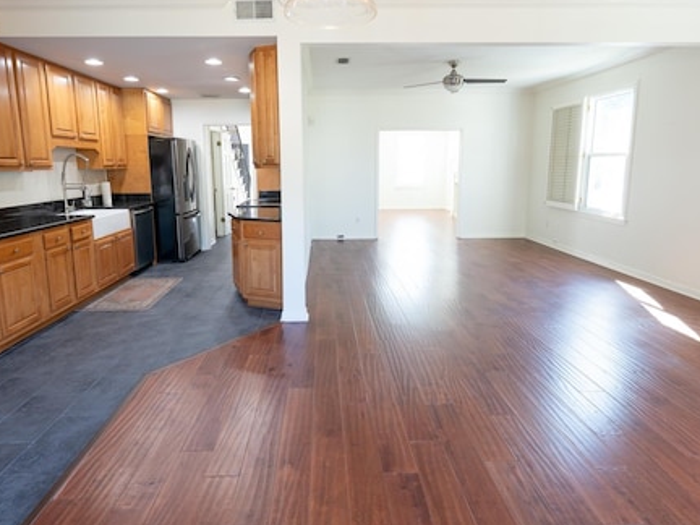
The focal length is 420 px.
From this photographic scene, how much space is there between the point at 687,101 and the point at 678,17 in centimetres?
129

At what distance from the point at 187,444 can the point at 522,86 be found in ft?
23.8

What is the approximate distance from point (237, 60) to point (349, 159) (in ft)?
11.9

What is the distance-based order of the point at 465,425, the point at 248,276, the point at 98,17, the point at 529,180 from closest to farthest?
the point at 465,425 → the point at 98,17 → the point at 248,276 → the point at 529,180

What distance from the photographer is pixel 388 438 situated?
2.26m

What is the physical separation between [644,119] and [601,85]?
3.22ft

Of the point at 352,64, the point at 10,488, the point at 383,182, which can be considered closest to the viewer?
the point at 10,488

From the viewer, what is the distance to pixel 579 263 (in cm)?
604

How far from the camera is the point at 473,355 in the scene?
10.6 feet

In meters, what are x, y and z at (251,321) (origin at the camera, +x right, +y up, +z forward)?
(-0.92, -0.53, 3.85)

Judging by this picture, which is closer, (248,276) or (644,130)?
(248,276)

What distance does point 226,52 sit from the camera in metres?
3.65

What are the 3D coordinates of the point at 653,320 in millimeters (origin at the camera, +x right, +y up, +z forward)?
(2705, -496, 3955)

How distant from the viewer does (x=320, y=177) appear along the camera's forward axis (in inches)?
293

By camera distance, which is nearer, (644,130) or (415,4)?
(415,4)

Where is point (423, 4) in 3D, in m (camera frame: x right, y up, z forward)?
(0.59, 2.12, 3.29)

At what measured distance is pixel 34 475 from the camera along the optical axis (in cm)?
195

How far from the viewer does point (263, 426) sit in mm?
2327

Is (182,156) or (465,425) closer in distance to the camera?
(465,425)

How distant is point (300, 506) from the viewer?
1810 millimetres

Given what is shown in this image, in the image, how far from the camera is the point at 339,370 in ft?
9.73

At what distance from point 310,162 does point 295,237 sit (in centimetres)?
324

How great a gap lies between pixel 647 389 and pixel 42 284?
4619 mm
